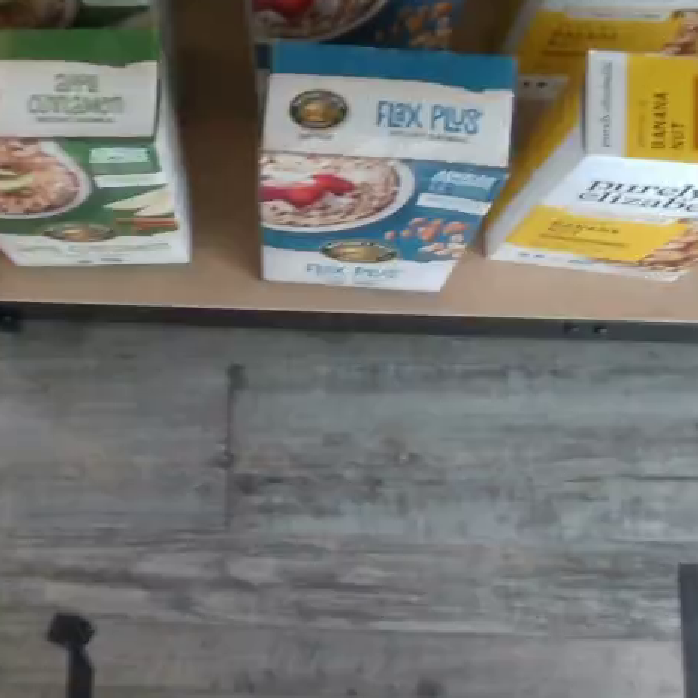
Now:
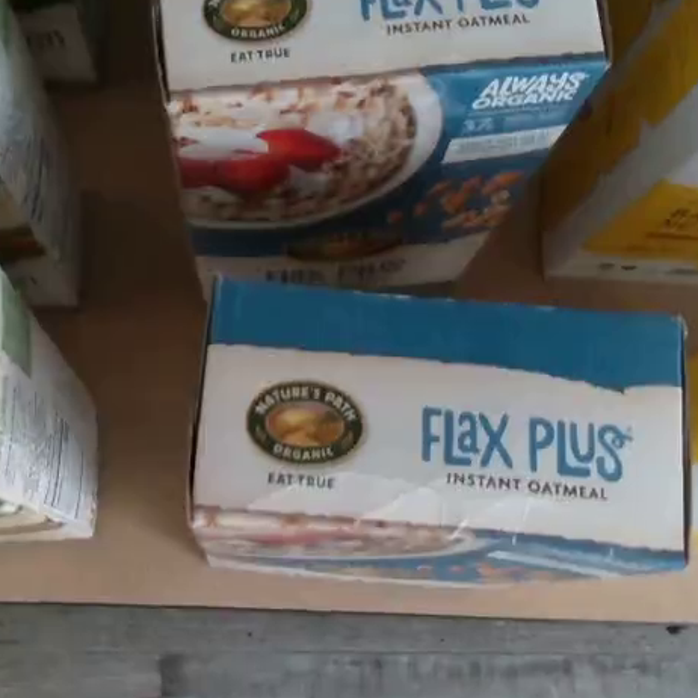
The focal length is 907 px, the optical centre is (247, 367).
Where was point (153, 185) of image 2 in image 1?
[224, 39]
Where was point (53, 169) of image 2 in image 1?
[166, 18]
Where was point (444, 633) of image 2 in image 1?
[420, 351]
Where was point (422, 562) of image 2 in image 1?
[386, 225]
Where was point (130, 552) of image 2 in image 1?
[212, 275]
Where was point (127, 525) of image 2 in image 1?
[210, 258]
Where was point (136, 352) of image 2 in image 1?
[214, 149]
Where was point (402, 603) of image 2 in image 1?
[387, 307]
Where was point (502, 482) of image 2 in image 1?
[414, 137]
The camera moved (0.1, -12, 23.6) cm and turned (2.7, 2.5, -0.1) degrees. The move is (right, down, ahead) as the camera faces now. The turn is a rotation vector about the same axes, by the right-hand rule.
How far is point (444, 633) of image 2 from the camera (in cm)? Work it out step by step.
Same point in image 1: (420, 351)
Lens distortion: small
Corrected for the turn = (420, 351) rotated by (-2.7, -2.5, 0.1) degrees = (379, 394)
Parallax in y = 394 - 633 = -239 px
Pixels from centre = 394 - 367 = 27 px
Depth = (focal length * move down - pixels from centre * move ahead) / parallax = (907 * (-12) - 27 * 23.6) / (-239) = (-10884 - 637.2) / (-239) = -11521.2 / (-239) = 48.2 cm
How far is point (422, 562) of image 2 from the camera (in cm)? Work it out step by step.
Same point in image 1: (386, 225)
Lens distortion: small
Corrected for the turn = (386, 225) rotated by (-2.7, -2.5, 0.1) degrees = (345, 269)
Parallax in y = 269 - 562 = -293 px
Pixels from centre = 269 - 367 = -98 px
Depth = (focal length * move down - pixels from centre * move ahead) / parallax = (907 * (-12) - (-98) * 23.6) / (-293) = (-10884 - (-2312.8)) / (-293) = -8571.2 / (-293) = 29.3 cm
